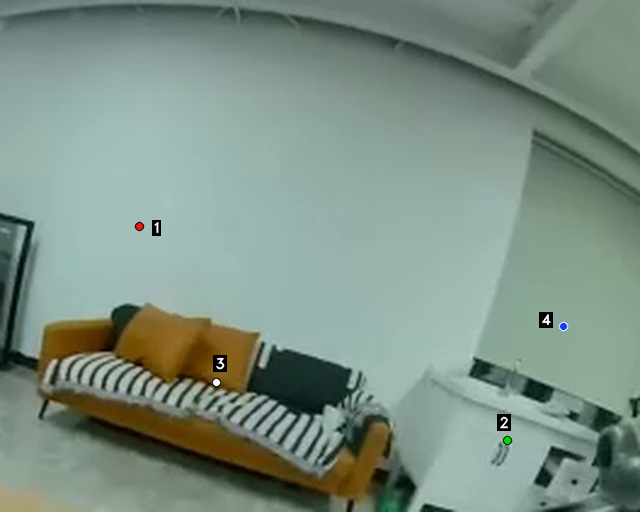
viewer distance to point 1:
204 centimeters
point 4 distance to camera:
214 centimeters
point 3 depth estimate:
167 centimeters
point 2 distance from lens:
158 centimeters
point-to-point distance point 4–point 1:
264 centimeters
